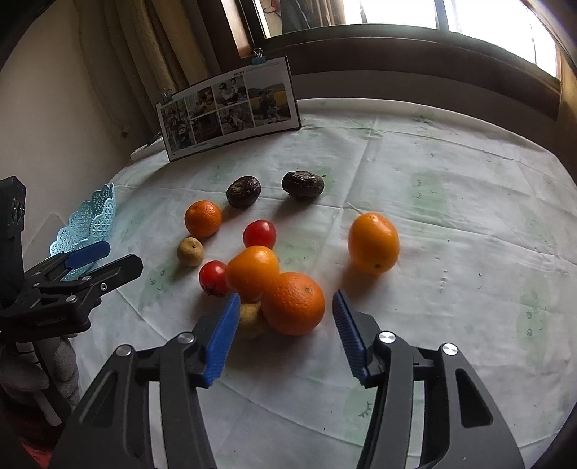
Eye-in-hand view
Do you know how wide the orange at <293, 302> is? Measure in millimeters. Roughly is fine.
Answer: 35 mm.
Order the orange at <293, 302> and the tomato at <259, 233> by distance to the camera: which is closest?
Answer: The orange.
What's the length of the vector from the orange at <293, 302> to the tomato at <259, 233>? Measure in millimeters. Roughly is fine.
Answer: 75 mm.
